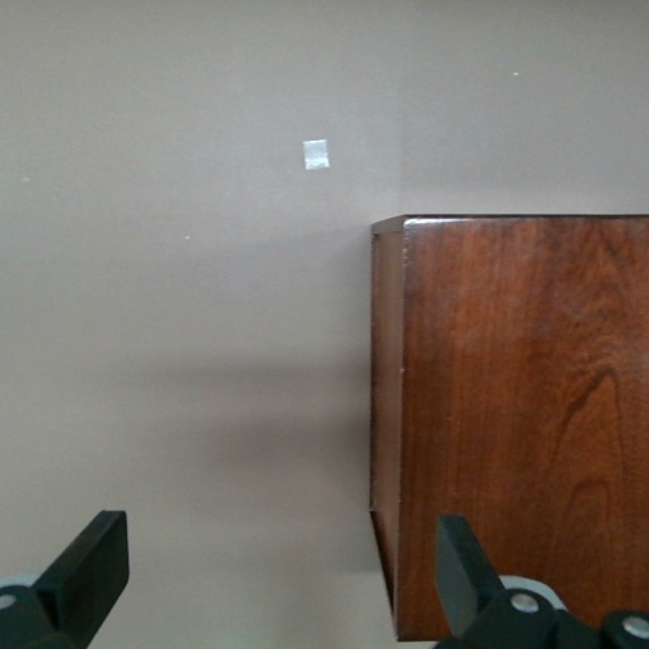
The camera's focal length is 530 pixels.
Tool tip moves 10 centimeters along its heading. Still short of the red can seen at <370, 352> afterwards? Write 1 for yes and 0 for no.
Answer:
I can't answer that: there isn't a red can in the photo.
